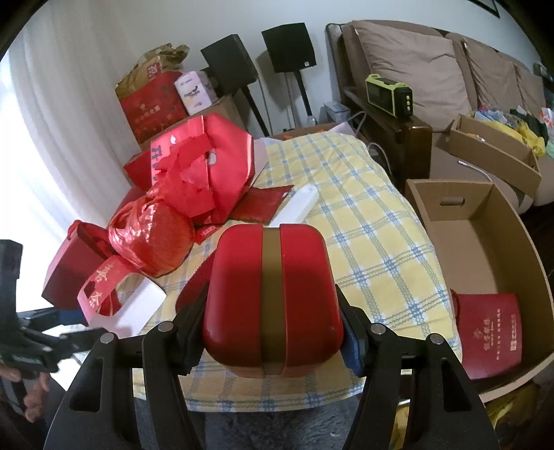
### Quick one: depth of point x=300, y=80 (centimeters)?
Roughly 78.2 centimeters.

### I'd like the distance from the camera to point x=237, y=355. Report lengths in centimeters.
Roughly 7.3 centimeters.

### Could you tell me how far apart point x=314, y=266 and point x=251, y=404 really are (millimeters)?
Roughly 109 millimeters.

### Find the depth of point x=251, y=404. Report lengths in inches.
Roughly 4.3 inches.

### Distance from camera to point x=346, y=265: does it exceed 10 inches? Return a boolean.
False

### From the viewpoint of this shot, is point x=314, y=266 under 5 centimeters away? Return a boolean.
False

